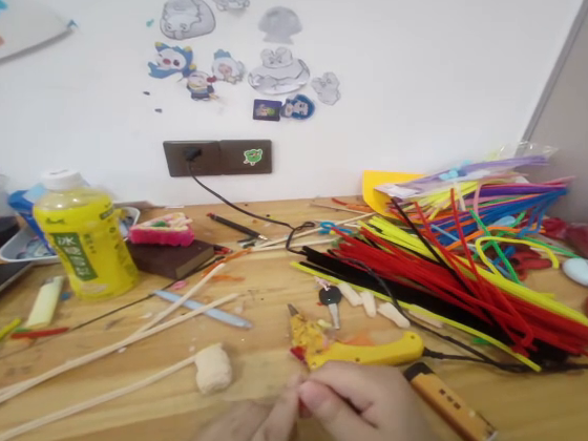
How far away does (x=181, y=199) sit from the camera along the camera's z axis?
0.63m

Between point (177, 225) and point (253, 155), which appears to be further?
point (253, 155)

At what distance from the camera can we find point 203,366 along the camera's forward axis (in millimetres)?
347

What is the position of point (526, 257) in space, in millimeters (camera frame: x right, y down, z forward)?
(336, 70, 471)

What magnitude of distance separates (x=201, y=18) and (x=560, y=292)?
68.2 centimetres

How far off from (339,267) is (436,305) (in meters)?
0.13

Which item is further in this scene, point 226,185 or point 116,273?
point 226,185

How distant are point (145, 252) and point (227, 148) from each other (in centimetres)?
23.6

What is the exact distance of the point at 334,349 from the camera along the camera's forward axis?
35.2 centimetres

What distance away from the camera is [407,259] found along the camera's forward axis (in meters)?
0.45

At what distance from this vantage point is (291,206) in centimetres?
63.4

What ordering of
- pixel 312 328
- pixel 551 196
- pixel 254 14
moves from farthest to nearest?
pixel 551 196, pixel 254 14, pixel 312 328

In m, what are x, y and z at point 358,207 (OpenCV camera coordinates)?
(0.120, -0.035, 0.619)

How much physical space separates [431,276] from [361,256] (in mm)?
98

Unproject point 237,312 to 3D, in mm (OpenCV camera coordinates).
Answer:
(-61, 133, 425)

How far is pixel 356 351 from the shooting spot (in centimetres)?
35.1

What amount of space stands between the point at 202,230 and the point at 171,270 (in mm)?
123

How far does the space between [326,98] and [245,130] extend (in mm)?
151

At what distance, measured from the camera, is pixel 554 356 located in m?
0.36

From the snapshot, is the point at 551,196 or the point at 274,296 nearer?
the point at 274,296

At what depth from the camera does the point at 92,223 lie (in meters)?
0.37

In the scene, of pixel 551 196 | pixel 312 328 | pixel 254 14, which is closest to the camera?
pixel 312 328

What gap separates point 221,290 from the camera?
1.496 feet
